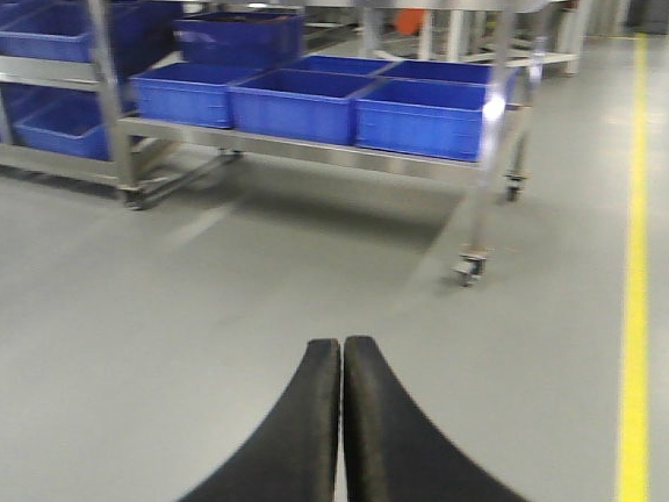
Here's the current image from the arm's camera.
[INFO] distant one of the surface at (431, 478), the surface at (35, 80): The surface at (35, 80).
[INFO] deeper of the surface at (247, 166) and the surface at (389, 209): The surface at (247, 166).
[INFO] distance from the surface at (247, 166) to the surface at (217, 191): 0.3 meters.
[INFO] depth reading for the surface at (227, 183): 2.7 meters.
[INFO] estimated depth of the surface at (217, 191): 2.6 meters.
